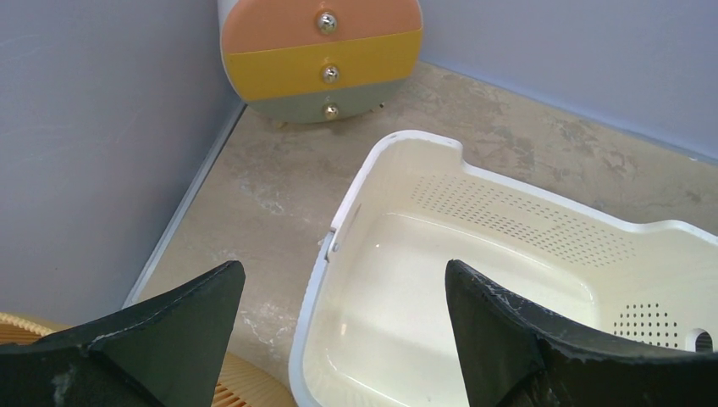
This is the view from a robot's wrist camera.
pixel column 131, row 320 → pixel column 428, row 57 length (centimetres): 62.1
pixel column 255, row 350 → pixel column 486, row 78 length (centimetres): 54.2
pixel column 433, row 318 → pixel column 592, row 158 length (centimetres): 36.4
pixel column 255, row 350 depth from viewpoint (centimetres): 45.2
